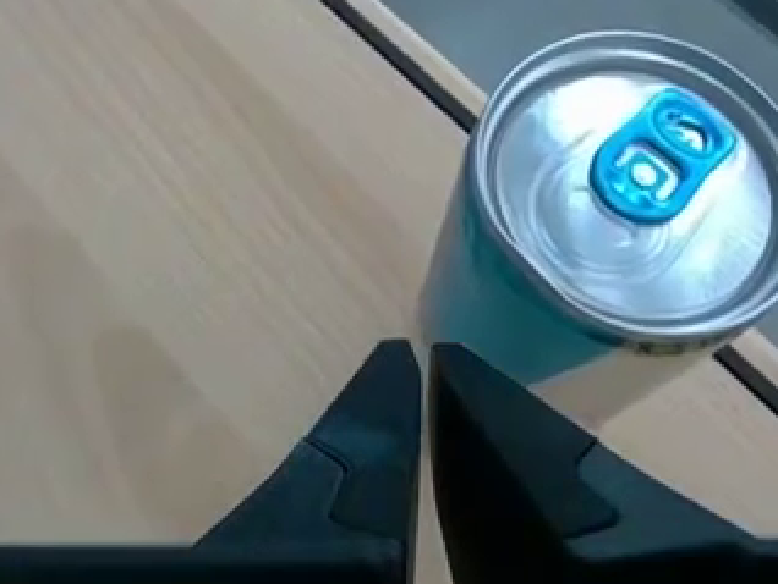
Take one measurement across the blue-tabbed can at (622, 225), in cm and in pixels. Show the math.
Real size ~ 4.9 cm
Edges: (467, 142), (773, 306)
Size in the image = sqrt((773 - 467)**2 + (306 - 142)**2) = 347 px
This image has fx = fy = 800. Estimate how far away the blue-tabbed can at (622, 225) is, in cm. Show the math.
Distance from the camera = focal length * real size / size in the image = 800 * 4.9 / 347 = 11.3 cm
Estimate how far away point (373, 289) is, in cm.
25.1
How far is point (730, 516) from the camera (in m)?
0.227
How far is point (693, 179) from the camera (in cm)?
11.7
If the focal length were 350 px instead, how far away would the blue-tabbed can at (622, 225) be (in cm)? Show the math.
Distance from the camera = focal length * real size / size in the image = 350 * 4.9 / 347 = 4.9 cm
